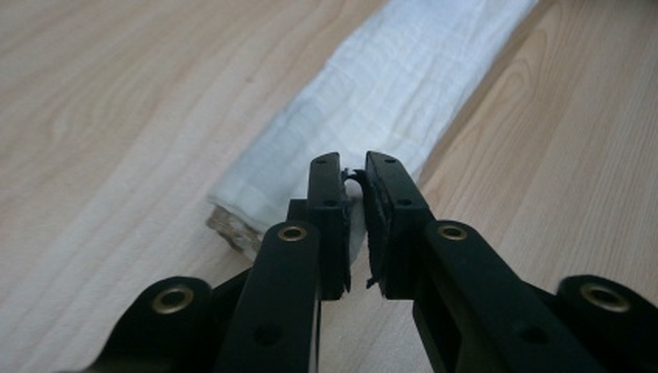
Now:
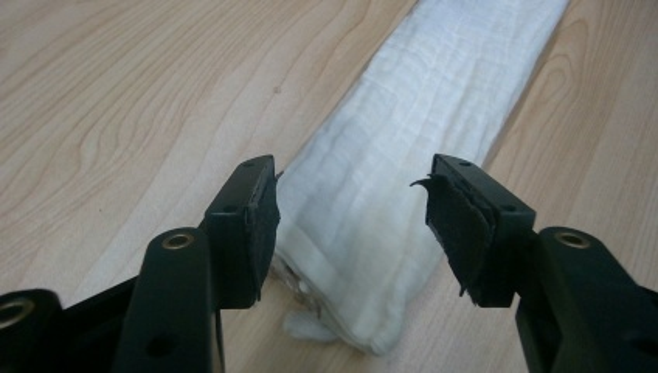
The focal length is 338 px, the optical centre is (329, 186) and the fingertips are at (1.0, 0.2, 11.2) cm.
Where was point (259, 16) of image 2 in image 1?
[237, 9]
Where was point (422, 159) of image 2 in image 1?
[371, 144]
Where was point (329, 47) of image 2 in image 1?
[303, 42]
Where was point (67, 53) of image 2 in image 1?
[43, 33]
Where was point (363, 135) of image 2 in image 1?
[319, 115]
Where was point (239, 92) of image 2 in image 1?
[213, 79]
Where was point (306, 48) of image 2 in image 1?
[280, 42]
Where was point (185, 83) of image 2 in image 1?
[160, 68]
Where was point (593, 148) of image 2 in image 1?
[545, 146]
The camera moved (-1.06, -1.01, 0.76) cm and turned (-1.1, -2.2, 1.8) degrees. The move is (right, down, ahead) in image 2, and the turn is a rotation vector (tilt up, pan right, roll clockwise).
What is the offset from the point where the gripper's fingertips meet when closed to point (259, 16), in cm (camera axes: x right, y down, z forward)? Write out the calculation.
In image 1: (237, 9)
Lens distortion: small
Without the rotation = (237, 9) rotated by (1.1, 2.2, -1.8) degrees = (244, 5)
Disparity in x = 244 - 259 = -15 px
Pixels from centre = 244 - 329 = -85 px
Depth = (focal length · move right - pixels from centre · move ahead) / disparity = (338 · (-1.06) - (-85) · 0.76) / (-15) = (-358.28 - (-64.6)) / (-15) = -293.68 / (-15) = 19.6 cm
Right of the camera = (x - centre x) · depth / focal length = (259 - 329) · 19.6 / 338 = -4.1 cm
Down from the camera = (y - centre y) · depth / focal length = (16 - 186) · 19.6 / 338 = -9.9 cm
Offset = (right, down, depth) - fingertips = (-4.1, -9.9, 19.6) - (1.0, 0.2, 11.2) = (-5.1, -10.1, 8.4) cm
If I closed now, would that point be between the fingertips? no
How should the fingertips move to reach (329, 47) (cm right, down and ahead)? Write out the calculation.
In image 1: (303, 42)
Lens distortion: small
Without the rotation = (303, 42) rotated by (1.1, 2.2, -1.8) degrees = (311, 35)
Disparity in x = 311 - 329 = -18 px
Pixels from centre = 311 - 329 = -18 px
Depth = (focal length · move right - pixels from centre · move ahead) / disparity = (338 · (-1.06) - (-18) · 0.76) / (-18) = (-358.28 - (-13.68)) / (-18) = -344.6 / (-18) = 19.1 cm
Right of the camera = (x - centre x) · depth / focal length = (329 - 329) · 19.1 / 338 = 0.0 cm
Down from the camera = (y - centre y) · depth / focal length = (47 - 186) · 19.1 / 338 = -7.9 cm
Offset = (right, down, depth) - fingertips = (0.0, -7.9, 19.1) - (1.0, 0.2, 11.2) = (-1.0, -8.1, 7.9) cm
If I closed now, would that point be between the fingertips? no
